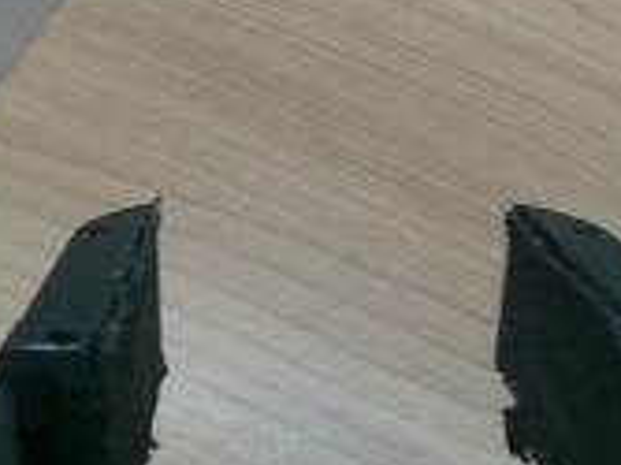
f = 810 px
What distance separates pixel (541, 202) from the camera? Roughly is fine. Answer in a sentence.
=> Relative to the camera, pixel (541, 202) sits at a depth of 0.19m.
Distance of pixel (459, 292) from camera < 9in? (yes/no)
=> yes
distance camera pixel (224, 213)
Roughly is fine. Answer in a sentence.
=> The estimated depth of pixel (224, 213) from the camera is 0.18m.
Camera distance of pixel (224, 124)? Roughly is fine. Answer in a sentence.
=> The depth of pixel (224, 124) is 0.19m.
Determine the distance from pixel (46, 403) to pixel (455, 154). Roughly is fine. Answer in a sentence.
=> Between pixel (46, 403) and pixel (455, 154), the distance is 0.14m.
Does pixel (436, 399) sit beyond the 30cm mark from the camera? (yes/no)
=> no
